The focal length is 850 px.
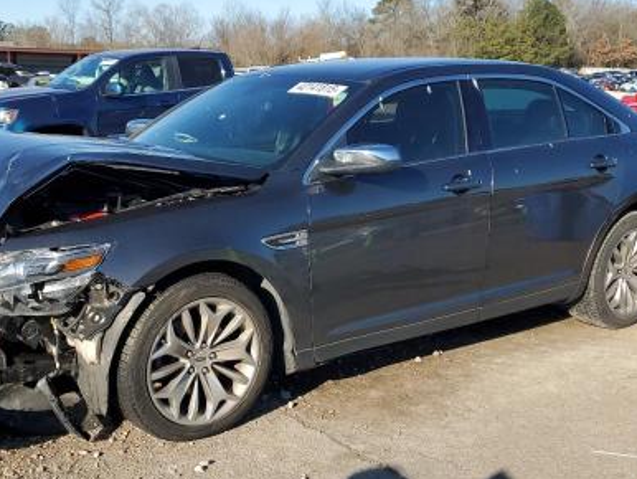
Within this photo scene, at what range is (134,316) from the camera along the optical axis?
3.80 metres

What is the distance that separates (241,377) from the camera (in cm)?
417

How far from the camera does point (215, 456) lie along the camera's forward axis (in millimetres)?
3948

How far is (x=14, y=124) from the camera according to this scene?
11109 millimetres

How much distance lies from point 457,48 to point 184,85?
49.4 meters

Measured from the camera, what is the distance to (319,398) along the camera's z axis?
4.67 meters

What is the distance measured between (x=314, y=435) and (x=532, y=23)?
60331 millimetres

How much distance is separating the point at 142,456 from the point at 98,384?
0.44 m

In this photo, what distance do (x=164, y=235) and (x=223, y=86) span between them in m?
2.02

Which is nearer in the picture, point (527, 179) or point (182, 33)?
point (527, 179)

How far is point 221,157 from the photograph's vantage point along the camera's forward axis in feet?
15.1

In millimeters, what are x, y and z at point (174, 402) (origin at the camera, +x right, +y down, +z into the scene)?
(-678, 764, 3950)

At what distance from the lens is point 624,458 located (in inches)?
161

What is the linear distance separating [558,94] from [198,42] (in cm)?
6907

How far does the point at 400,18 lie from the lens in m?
78.0

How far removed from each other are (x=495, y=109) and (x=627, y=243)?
1504 mm

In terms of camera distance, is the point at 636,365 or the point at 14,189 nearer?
the point at 14,189

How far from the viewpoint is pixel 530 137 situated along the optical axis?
541 cm

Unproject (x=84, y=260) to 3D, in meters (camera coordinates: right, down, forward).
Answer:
(-1.04, 0.09, 3.73)

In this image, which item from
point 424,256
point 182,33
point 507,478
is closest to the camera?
point 507,478

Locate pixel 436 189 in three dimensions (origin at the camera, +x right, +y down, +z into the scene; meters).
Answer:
(0.65, -0.27, 4.77)

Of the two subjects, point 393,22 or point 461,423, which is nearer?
point 461,423

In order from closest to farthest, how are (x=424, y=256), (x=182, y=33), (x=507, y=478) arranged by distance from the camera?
(x=507, y=478)
(x=424, y=256)
(x=182, y=33)
